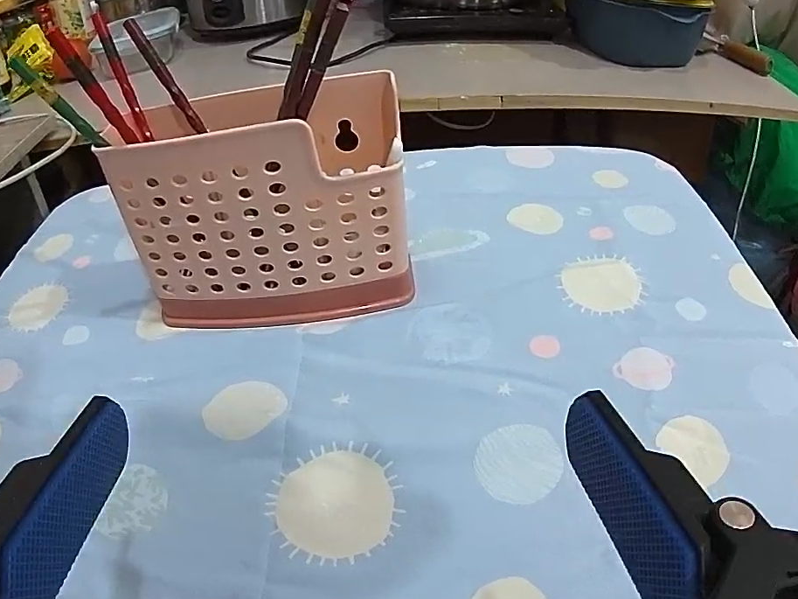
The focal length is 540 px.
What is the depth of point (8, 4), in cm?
87.4
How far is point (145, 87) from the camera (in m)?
0.722
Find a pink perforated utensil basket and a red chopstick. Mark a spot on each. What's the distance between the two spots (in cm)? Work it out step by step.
Pink perforated utensil basket: at (248, 221), depth ~ 32.3 cm
Red chopstick: at (117, 64), depth ~ 32.7 cm
Offset across the image ~ 14.4 cm
Depth offset = 32.7 - 32.3 = 0.4 cm
Straight-line distance = sqrt(offset across the image**2 + depth offset**2) = sqrt(14.4**2 + 0.4**2) = 14.4 cm
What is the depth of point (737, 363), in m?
0.279
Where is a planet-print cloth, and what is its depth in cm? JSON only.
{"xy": [345, 576], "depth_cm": 22.4}
